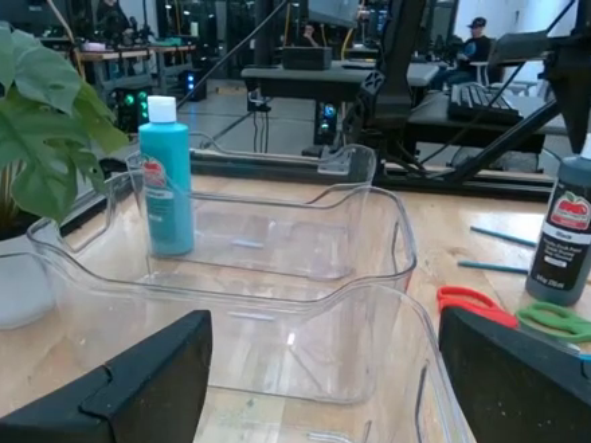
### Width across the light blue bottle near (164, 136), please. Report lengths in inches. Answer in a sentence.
The real-world width of the light blue bottle near (164, 136) is close to 1.8 inches.

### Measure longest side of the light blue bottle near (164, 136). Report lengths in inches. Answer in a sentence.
The actual length of the light blue bottle near (164, 136) is close to 6.6 inches.

